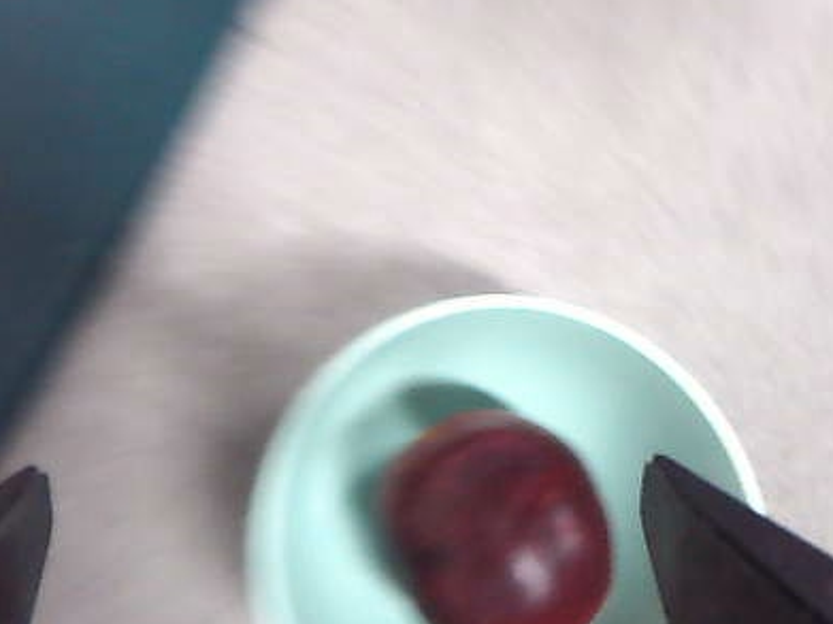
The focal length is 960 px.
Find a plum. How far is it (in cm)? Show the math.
Location: (493, 516)
Edge pixels: (408, 575), (595, 491)
Apparent size = √((595 − 408)² + (575 − 491)²) = 205 px
Actual size ≈ 5.0 cm
Depth = focal length × actual size ÷ apparent size = 960 × 5.0 ÷ 205 = 23.4 cm
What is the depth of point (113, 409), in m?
0.28
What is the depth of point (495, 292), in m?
0.29
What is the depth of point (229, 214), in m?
0.29
